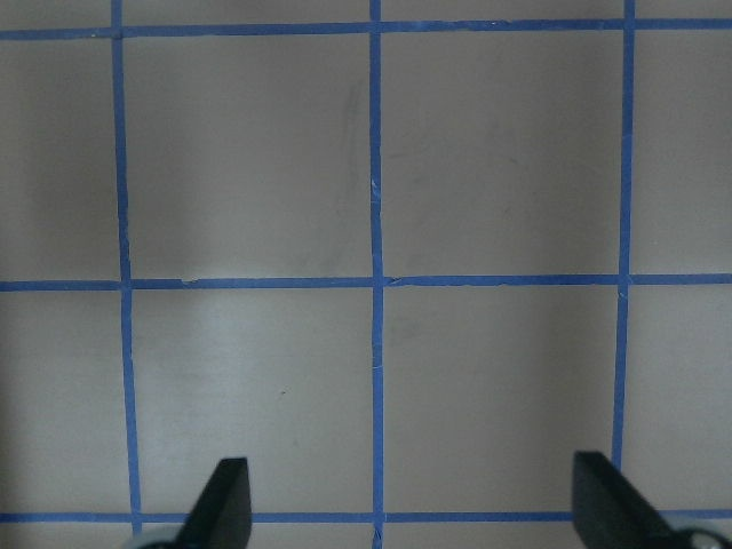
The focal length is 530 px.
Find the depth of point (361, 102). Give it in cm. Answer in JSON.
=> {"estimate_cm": 50.4}
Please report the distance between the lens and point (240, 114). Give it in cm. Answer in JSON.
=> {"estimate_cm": 50.6}
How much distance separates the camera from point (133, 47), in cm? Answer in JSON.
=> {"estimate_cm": 50.2}
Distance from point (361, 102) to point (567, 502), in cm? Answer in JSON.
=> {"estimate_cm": 44.0}
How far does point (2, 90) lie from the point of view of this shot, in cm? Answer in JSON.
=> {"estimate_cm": 50.6}
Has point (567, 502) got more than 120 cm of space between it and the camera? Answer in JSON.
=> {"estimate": false}
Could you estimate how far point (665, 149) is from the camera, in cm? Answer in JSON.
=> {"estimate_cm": 50.3}
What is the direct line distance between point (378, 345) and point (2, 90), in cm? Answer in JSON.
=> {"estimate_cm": 43.6}
